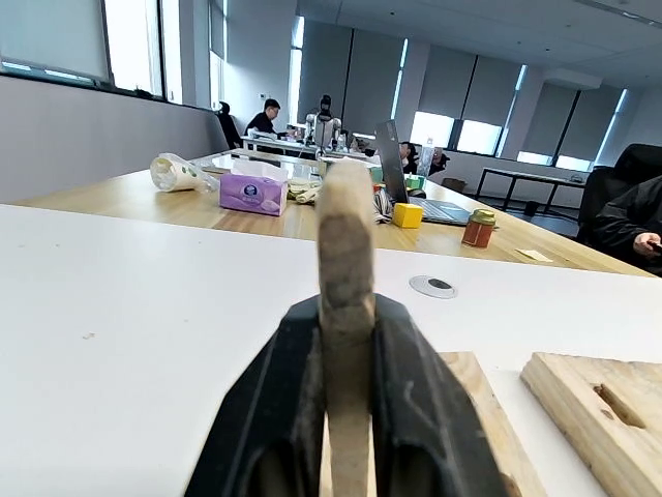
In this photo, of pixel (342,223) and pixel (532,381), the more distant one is pixel (532,381).
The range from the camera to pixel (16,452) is 14.7 cm.
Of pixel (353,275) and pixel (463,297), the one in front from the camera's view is pixel (353,275).
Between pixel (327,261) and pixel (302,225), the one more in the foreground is pixel (327,261).
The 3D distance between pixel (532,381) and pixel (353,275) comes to 23.8 cm.
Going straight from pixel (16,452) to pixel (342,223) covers 20.4 cm.
